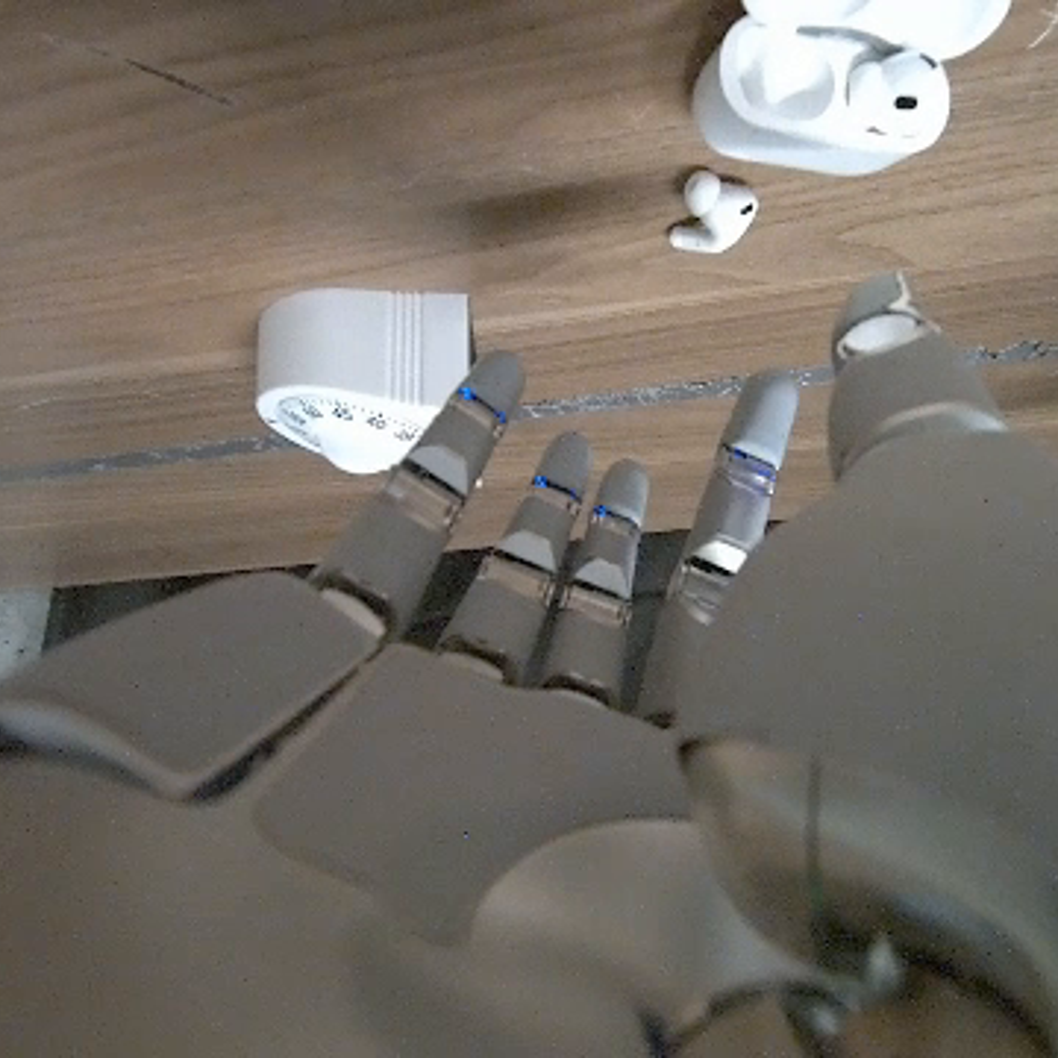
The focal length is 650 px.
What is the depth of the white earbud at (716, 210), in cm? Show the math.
Real span ≈ 2.2 cm
Edges: (704, 250), (725, 183)
Apparent span = √((725 − 704)² + (250 − 183)²) = 70 px
Depth = focal length × real span / apparent span = 650 × 2.2 / 70 = 20.4 cm
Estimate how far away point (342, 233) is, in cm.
21.5
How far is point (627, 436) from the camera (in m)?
0.387
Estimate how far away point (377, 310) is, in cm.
24.1
